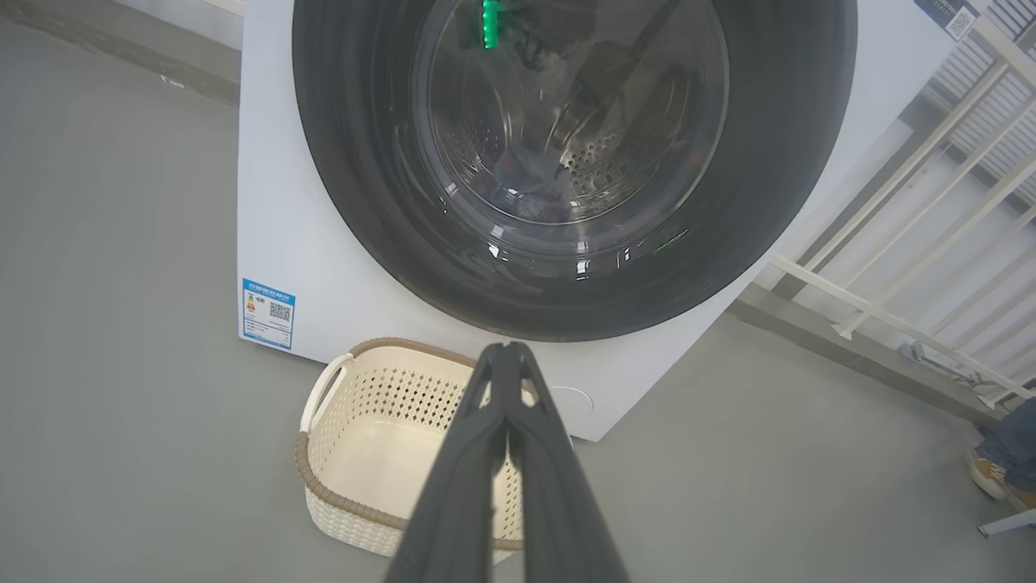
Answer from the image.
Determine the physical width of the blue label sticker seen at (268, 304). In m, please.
0.069m
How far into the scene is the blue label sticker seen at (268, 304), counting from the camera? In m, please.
0.514m
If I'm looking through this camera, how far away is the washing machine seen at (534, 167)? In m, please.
0.427m
